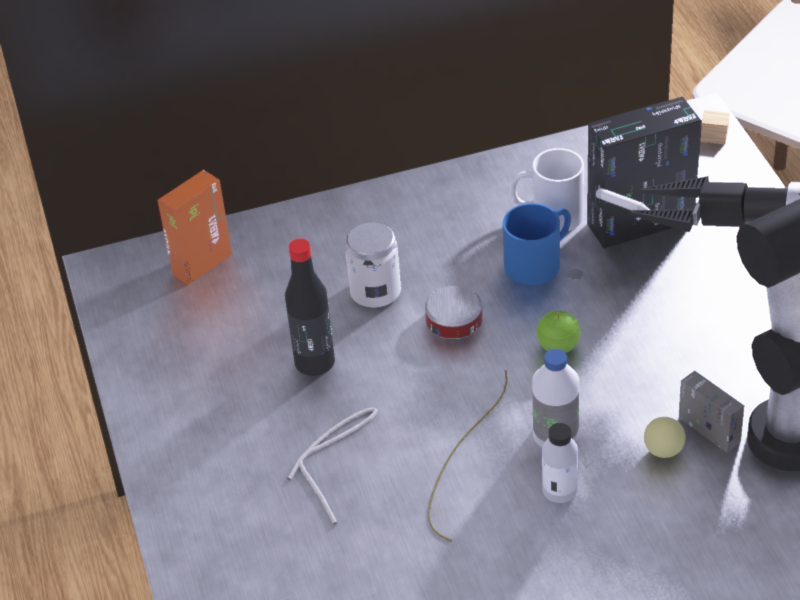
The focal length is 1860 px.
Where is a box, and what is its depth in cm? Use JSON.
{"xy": [711, 411], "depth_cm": 254.4}
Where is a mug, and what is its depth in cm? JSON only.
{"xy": [533, 242], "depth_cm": 276.5}
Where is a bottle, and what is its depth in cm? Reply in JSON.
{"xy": [555, 396], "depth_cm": 251.1}
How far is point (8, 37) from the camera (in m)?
2.895
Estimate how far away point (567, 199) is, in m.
2.860
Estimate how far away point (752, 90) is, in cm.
372.6
